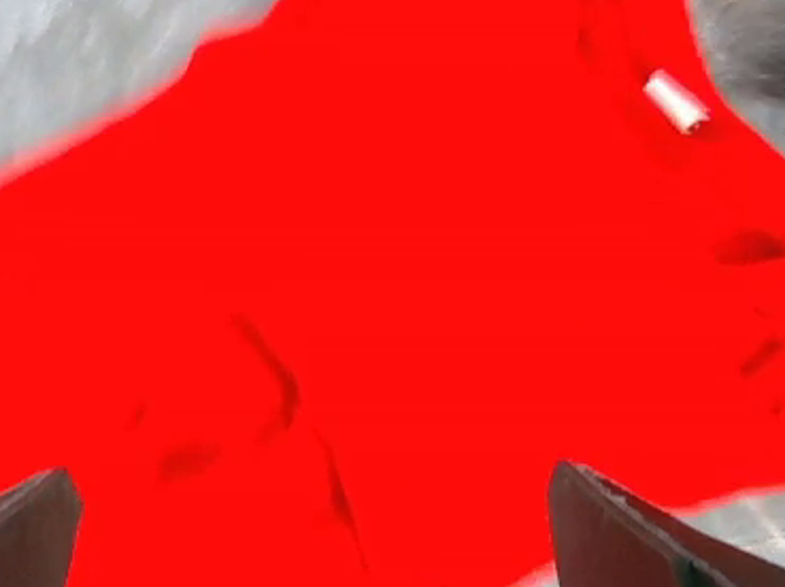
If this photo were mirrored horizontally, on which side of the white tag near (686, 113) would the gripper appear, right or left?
Right.
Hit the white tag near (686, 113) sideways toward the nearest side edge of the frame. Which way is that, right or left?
Right.
